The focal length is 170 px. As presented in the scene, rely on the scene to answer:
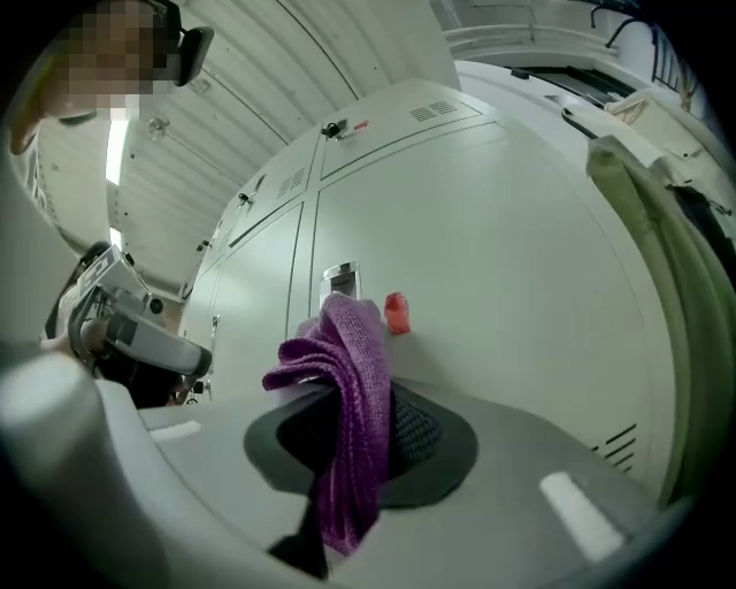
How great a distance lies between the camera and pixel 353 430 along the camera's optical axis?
0.077 metres

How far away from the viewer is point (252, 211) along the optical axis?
0.371m

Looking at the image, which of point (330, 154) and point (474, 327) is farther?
point (330, 154)

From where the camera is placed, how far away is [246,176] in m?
1.452

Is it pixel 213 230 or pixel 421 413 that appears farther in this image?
pixel 213 230

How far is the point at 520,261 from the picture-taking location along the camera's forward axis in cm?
9.5

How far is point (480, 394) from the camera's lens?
0.083m

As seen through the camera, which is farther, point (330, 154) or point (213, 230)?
point (213, 230)

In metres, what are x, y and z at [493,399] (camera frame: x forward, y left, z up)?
(0.078, -0.074, -0.064)

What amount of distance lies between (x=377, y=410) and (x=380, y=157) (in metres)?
0.273

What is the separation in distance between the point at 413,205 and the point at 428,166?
0.197ft

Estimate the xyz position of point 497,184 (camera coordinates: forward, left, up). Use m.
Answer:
(0.118, -0.115, 0.093)

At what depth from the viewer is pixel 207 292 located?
36.1 centimetres

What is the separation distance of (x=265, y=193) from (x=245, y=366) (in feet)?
1.313

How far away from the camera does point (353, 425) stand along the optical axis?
3.03 inches

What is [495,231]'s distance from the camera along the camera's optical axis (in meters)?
0.109

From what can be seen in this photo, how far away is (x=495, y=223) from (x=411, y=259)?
72 mm
